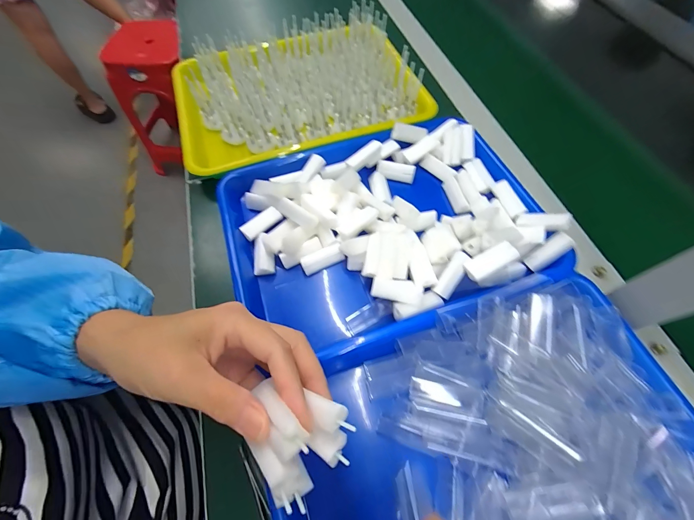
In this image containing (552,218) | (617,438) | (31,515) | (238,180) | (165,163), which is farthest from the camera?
(165,163)

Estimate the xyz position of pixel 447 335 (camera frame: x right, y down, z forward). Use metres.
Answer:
(0.089, 0.067, 0.268)

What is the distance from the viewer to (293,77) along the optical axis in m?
0.45

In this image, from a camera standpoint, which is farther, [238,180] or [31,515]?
[238,180]

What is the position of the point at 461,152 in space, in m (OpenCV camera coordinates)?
(0.143, -0.134, 0.377)

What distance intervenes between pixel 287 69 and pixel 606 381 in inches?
20.43

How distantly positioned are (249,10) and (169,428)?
1031 mm

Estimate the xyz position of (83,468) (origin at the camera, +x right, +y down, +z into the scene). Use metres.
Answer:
(-0.186, 0.147, 0.213)

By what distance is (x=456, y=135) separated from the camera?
1.242 feet

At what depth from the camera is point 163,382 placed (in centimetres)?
17.4

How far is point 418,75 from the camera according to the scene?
38.0 centimetres

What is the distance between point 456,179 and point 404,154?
73 millimetres

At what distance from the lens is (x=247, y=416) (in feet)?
0.57

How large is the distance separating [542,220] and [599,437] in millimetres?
193

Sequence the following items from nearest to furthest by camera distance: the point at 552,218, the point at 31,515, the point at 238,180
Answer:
1. the point at 31,515
2. the point at 552,218
3. the point at 238,180

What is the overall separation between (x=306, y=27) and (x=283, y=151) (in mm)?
199

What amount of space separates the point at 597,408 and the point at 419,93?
1.255 ft

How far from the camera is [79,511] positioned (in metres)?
0.20

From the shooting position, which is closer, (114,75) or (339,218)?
(339,218)

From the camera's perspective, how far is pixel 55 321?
7.98 inches

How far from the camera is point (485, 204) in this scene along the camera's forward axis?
0.35m

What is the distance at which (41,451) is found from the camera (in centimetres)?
18.2
